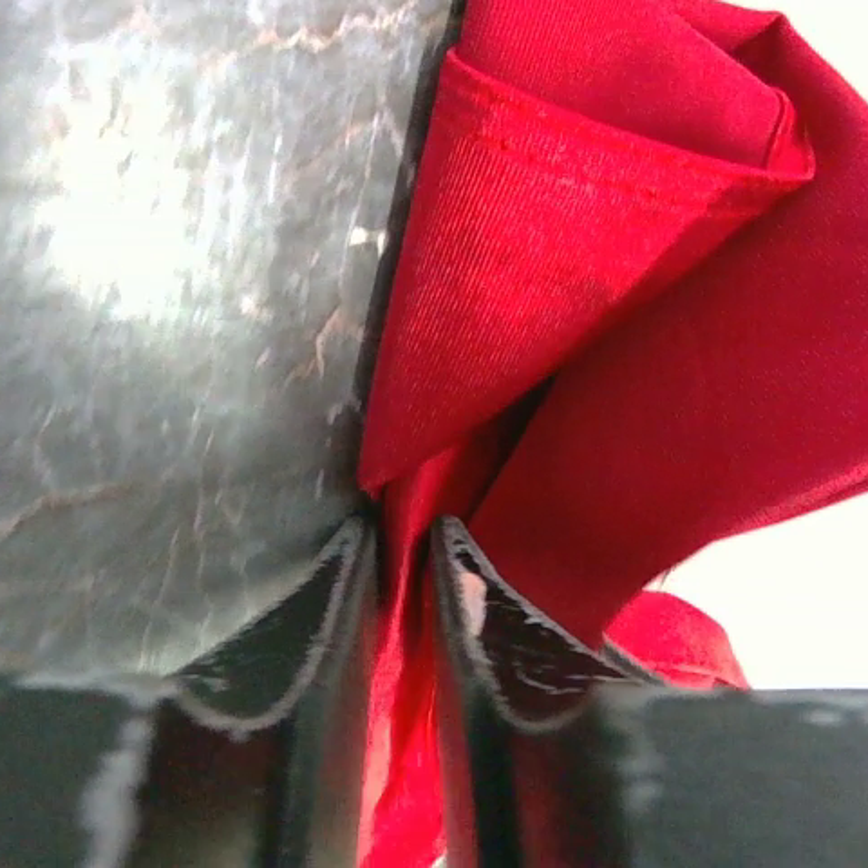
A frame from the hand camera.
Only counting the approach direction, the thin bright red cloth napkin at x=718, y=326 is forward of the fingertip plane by 1.3 cm.
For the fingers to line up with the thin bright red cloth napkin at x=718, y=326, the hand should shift 5.2 cm to the right.
